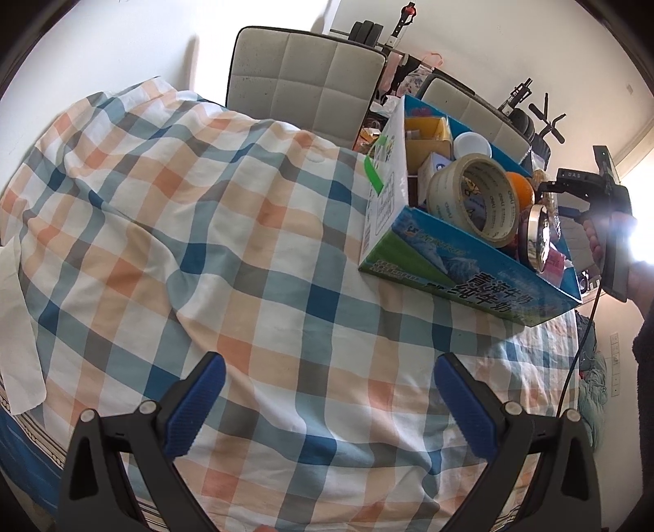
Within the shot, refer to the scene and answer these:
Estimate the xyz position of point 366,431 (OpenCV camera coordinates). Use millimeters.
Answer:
(34, 137, 173)

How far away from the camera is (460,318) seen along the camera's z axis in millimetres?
251

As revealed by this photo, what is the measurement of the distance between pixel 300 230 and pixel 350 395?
15.6cm

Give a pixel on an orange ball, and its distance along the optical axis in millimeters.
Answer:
(522, 188), 211 millimeters

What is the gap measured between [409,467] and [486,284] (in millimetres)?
192

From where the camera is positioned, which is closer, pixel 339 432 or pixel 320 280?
pixel 339 432

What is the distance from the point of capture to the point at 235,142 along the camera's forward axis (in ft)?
0.89

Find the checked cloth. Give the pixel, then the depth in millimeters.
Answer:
[245, 245], 213 millimeters

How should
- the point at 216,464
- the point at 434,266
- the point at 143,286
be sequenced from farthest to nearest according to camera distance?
the point at 434,266 > the point at 143,286 > the point at 216,464

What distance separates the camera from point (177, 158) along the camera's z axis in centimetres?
22.2

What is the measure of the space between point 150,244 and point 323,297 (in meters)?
0.17

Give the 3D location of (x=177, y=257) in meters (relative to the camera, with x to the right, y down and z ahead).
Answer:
(-0.132, -0.009, 0.192)

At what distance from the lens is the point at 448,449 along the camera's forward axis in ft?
0.60

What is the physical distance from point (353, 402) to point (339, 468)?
0.198 ft

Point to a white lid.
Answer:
(472,144)

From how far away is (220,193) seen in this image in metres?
0.21

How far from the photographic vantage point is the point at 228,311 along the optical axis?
0.19 meters

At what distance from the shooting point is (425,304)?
24.6 cm

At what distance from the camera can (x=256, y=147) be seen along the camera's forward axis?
251mm

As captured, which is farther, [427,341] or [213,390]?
[427,341]
